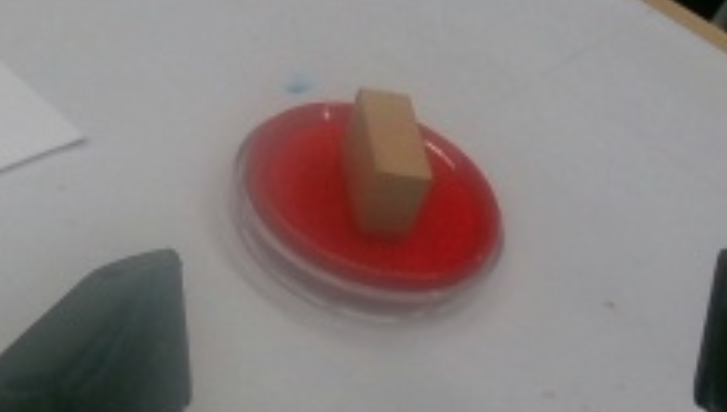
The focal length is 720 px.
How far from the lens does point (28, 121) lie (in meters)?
0.209

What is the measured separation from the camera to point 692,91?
364 millimetres

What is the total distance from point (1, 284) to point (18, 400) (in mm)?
117

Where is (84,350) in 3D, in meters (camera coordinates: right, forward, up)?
(-0.027, 0.071, -0.014)

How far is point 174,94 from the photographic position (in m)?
0.238

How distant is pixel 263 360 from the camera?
171 millimetres

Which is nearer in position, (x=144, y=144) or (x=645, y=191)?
(x=144, y=144)

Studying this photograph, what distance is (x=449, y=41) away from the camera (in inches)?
12.73

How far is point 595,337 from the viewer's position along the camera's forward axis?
0.693 ft

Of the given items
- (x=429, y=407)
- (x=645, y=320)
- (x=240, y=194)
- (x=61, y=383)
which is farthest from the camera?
(x=645, y=320)

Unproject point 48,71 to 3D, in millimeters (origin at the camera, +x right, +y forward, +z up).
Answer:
(-96, 228, 41)

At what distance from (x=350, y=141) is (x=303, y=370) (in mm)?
65

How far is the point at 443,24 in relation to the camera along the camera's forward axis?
33.3 centimetres

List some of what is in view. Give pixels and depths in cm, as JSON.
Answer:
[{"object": "red ink dish", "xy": [456, 250], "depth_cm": 20.0}]

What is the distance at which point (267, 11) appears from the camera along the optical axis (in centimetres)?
29.5

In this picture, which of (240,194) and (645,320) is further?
(645,320)

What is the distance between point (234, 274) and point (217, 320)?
0.055 feet

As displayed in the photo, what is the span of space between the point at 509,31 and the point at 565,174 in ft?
0.346
